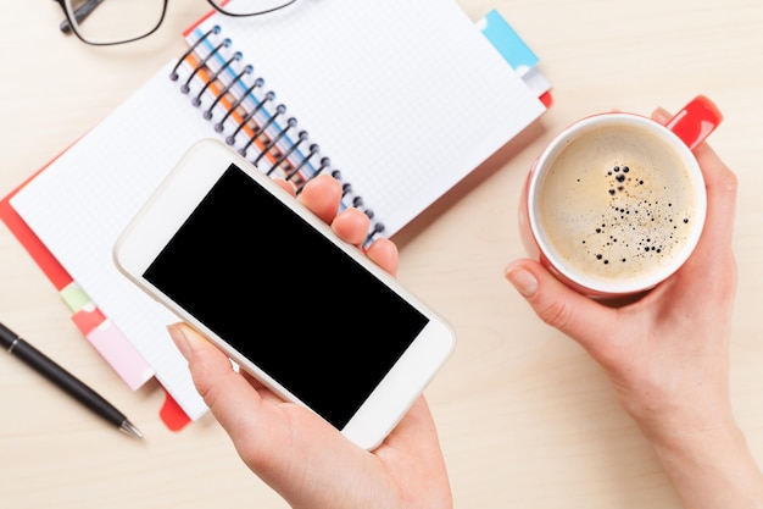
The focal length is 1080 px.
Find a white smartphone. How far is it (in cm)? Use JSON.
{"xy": [284, 294], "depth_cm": 46.4}
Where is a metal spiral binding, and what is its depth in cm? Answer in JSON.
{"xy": [257, 119], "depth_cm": 53.1}
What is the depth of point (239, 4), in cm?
53.2
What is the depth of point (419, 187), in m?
0.528
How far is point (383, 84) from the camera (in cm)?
53.2
